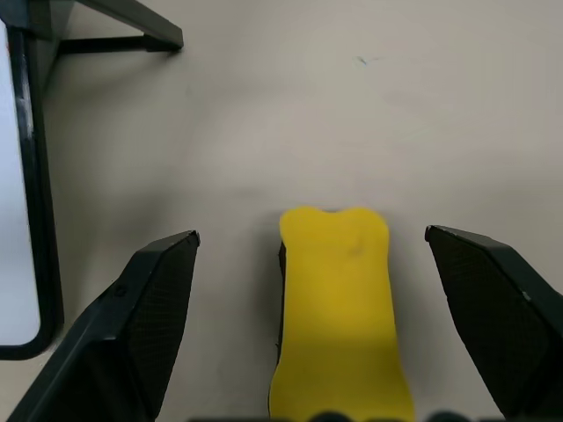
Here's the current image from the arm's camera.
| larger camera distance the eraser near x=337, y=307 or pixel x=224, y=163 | pixel x=224, y=163 |
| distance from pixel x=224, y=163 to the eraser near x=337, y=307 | 7.2 cm |
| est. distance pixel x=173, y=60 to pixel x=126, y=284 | 12.3 cm |
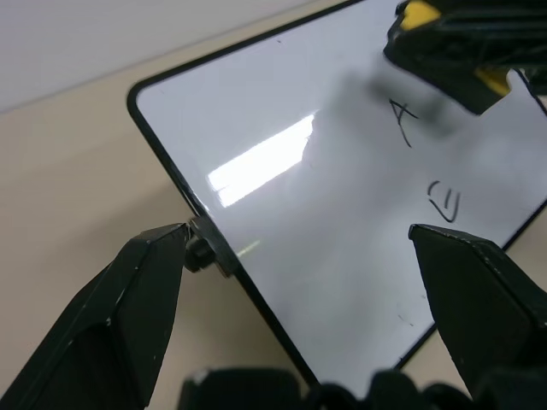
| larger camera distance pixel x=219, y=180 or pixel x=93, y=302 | pixel x=219, y=180 |
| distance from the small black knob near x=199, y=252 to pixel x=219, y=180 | 3.8 cm |
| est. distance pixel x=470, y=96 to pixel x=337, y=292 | 12.1 cm |
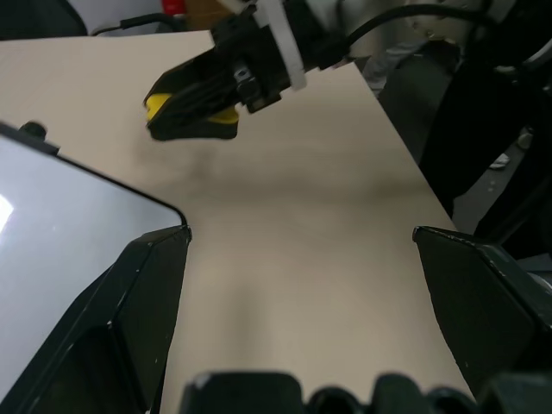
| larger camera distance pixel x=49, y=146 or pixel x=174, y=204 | pixel x=174, y=204 |
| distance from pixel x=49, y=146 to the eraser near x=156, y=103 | 7.4 cm |
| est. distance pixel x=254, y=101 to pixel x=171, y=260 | 16.2 cm |
